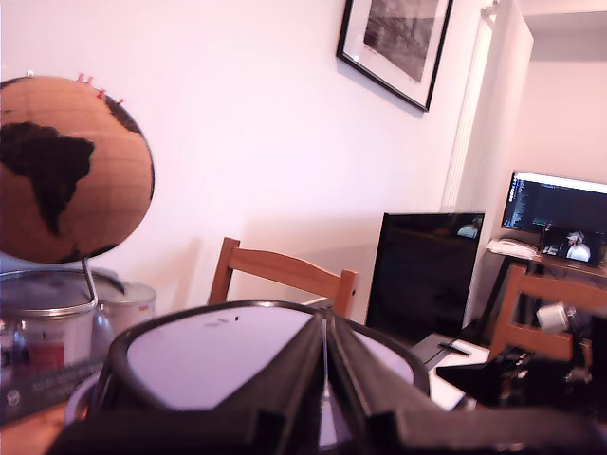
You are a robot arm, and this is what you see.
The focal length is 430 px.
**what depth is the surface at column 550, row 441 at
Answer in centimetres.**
The camera is 5.1 centimetres from the surface at column 550, row 441.

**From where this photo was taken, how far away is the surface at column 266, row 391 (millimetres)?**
About 86 millimetres.

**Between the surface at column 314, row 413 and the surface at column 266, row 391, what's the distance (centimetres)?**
Straight line: 2.3 centimetres.

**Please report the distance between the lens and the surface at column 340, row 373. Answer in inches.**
The surface at column 340, row 373 sits about 3.8 inches away.

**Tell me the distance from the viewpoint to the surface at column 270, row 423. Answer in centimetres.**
The camera is 6.4 centimetres from the surface at column 270, row 423.

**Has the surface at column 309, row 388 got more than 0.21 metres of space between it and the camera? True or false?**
False

